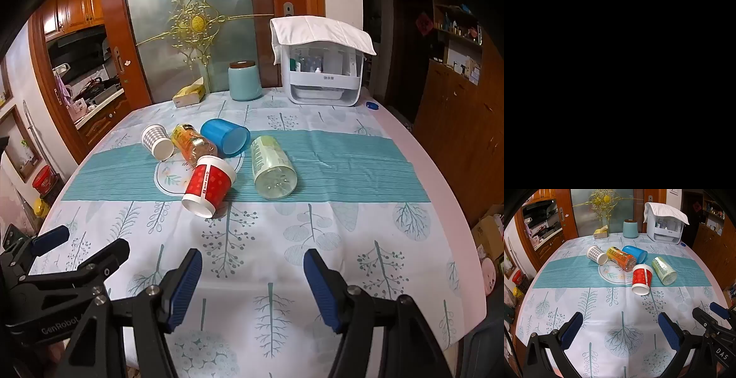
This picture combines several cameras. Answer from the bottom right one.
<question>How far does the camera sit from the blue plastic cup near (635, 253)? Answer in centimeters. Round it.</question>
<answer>34 cm.</answer>
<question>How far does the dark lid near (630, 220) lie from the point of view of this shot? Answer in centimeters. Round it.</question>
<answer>48 cm.</answer>
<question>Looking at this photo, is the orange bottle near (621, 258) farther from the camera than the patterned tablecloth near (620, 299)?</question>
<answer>Yes.</answer>
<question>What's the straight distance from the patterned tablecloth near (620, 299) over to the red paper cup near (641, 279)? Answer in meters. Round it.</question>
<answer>0.09 m.</answer>
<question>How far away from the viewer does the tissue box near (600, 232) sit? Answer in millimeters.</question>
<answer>554 mm.</answer>
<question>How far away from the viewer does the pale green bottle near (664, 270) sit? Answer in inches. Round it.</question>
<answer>11 in.</answer>
